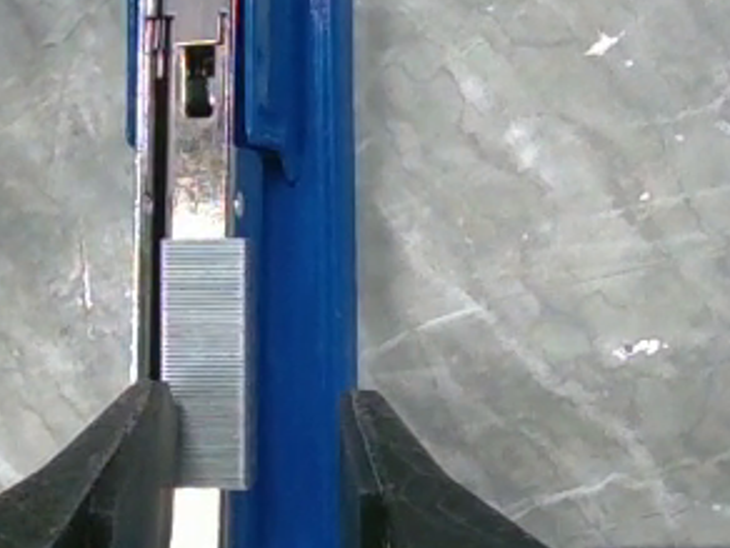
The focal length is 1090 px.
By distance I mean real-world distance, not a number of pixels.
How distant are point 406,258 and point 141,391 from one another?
0.055 metres

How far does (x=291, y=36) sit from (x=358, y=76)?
0.015 meters

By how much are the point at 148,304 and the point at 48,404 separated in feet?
0.158

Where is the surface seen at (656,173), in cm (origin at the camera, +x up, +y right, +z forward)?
(1.5, 4.4, 16.8)

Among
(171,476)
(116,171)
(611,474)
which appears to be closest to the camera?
(171,476)

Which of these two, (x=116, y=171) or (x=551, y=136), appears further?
(x=116, y=171)

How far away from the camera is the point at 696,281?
6.57 inches

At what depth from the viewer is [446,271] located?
0.580ft

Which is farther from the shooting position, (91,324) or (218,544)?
(91,324)

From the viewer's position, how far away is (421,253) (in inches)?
7.00

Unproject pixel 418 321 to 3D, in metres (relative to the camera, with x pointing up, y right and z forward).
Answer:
(-0.008, 0.008, 0.178)

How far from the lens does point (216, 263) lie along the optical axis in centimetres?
15.7

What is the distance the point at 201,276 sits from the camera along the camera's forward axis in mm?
158

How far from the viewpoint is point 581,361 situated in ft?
0.562

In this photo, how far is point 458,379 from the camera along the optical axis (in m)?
0.176

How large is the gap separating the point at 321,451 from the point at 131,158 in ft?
0.204

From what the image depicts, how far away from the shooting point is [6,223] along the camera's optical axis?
0.651 ft

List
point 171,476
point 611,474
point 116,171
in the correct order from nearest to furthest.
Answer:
1. point 171,476
2. point 611,474
3. point 116,171

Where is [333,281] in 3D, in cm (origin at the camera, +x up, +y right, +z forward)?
(-0.1, -0.5, 17.5)

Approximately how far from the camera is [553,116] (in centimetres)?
17.2

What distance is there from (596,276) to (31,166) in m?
0.103

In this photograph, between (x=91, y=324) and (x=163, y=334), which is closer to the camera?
(x=163, y=334)
